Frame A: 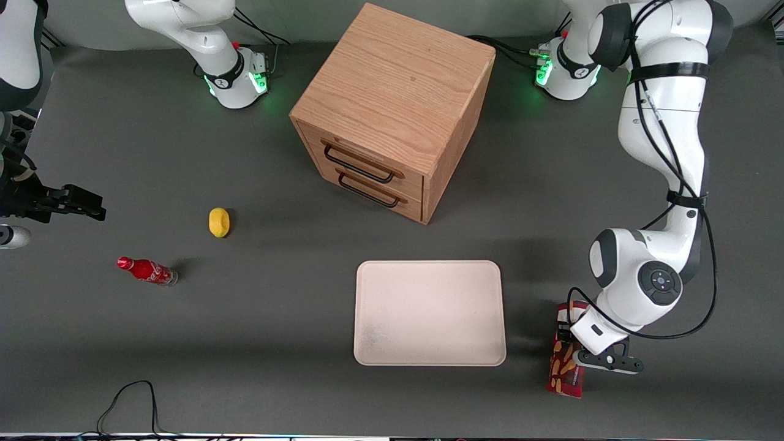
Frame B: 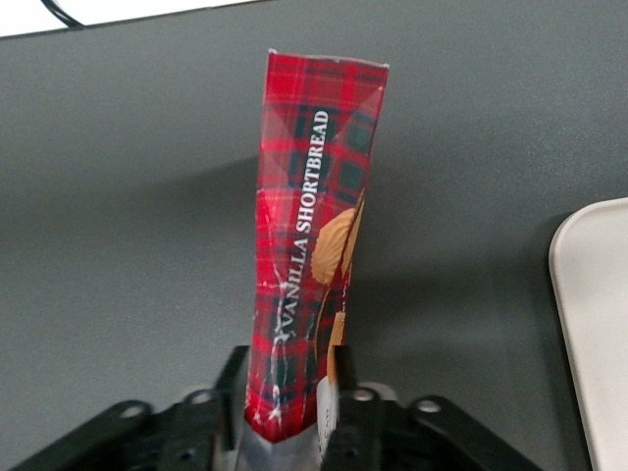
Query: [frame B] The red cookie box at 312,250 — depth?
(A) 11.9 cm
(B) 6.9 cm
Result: A
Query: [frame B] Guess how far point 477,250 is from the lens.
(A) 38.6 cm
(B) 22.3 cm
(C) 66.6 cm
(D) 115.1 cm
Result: B
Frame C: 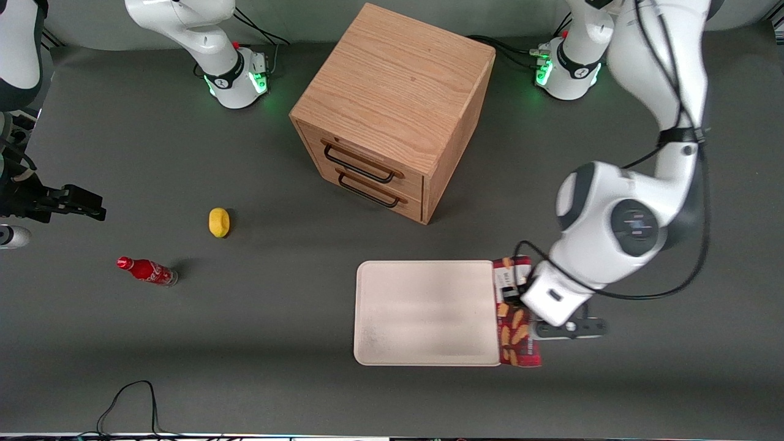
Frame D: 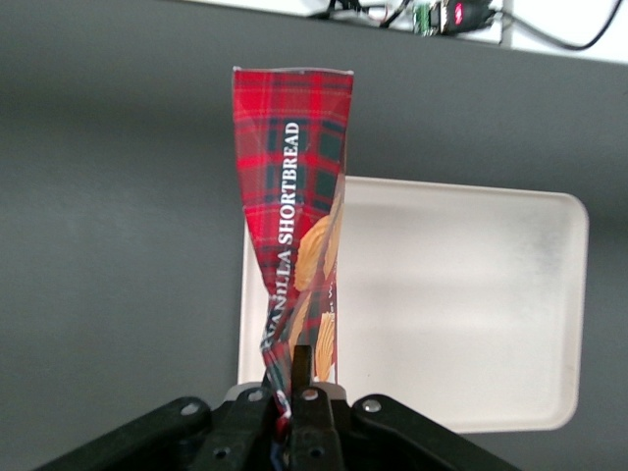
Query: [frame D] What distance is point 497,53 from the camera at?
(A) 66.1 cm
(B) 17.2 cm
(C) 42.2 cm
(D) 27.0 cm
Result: C
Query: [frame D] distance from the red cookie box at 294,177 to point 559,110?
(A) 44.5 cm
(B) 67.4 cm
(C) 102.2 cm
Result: A
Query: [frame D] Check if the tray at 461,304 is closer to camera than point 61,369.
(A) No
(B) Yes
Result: A
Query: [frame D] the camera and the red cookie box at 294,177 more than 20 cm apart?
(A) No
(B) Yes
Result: A
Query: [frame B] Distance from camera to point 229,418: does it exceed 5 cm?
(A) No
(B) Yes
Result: B
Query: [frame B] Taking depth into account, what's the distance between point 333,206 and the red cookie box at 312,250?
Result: 1.5 cm.
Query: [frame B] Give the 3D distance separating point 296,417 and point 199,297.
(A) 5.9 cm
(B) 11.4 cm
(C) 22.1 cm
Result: B
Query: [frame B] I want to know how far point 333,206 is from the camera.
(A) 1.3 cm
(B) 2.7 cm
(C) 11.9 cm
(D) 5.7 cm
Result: C
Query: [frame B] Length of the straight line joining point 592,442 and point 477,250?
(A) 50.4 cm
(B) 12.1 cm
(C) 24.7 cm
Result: B
